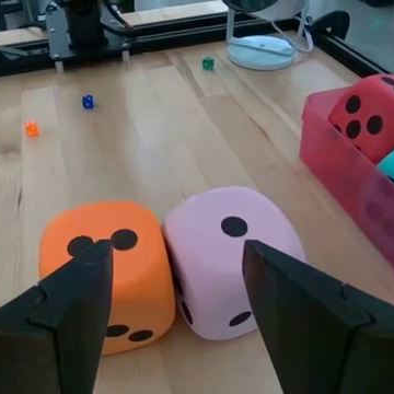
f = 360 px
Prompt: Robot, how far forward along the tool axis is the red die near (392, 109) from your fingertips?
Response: ~19.8 centimetres.

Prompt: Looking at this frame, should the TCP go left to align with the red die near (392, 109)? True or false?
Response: False.

